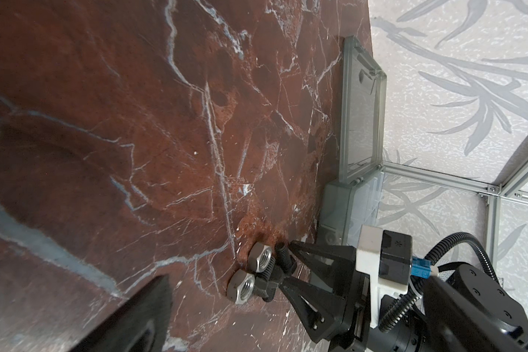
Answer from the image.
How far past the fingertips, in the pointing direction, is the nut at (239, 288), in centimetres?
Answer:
8.2 centimetres.
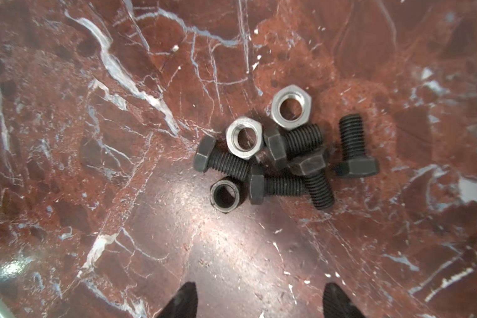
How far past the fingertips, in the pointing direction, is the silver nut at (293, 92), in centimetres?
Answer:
7.2 centimetres.
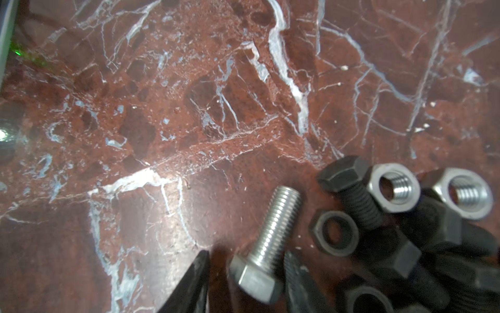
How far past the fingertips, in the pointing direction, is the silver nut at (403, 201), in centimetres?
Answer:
0.9 centimetres.
